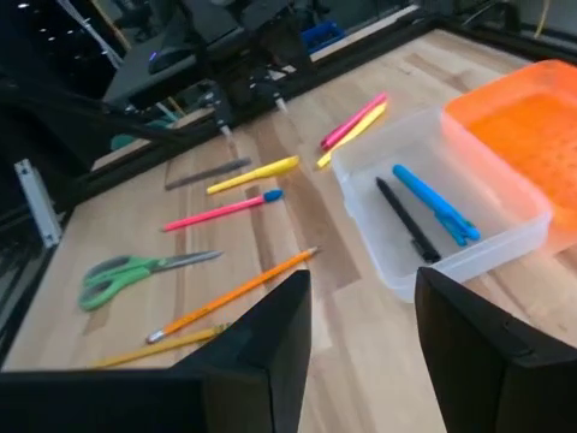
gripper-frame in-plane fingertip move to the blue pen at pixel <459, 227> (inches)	right 3.9 and down 2.6
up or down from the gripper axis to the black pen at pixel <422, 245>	down
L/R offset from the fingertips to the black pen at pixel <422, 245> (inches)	right 2.8
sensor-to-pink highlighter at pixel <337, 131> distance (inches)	20.4
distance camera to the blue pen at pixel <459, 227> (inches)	12.6
